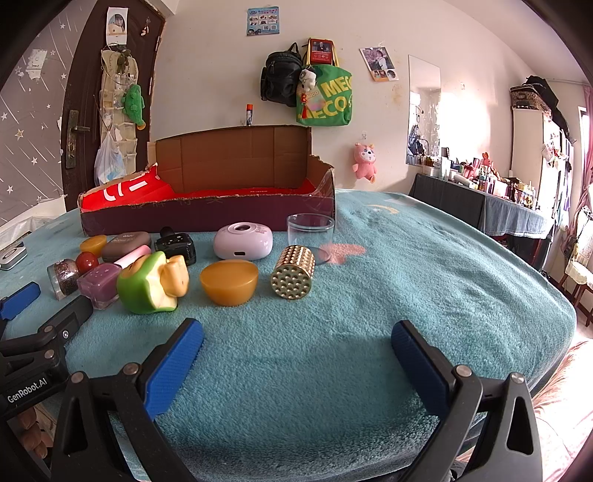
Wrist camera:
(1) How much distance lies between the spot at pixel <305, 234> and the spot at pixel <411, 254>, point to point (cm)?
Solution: 11
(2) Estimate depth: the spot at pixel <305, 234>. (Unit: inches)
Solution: 7
